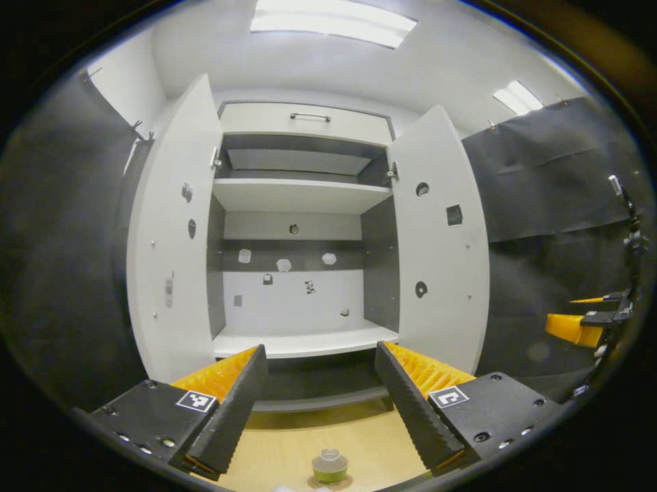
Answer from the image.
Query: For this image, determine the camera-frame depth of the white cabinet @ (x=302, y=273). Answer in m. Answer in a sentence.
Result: The camera sees the white cabinet @ (x=302, y=273) at a depth of 0.699 m.
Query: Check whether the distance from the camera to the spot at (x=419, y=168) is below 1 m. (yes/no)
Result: Yes
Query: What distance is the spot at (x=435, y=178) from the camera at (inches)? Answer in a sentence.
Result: The spot at (x=435, y=178) lies at roughly 15.1 in from the camera.
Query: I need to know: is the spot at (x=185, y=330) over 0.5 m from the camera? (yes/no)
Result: No
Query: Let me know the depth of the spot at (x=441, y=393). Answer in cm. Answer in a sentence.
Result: Along the camera's viewing axis, the spot at (x=441, y=393) is 6.4 cm out.
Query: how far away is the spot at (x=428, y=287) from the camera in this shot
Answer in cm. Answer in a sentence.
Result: From the viewpoint of this photo, the spot at (x=428, y=287) is 39.9 cm away.
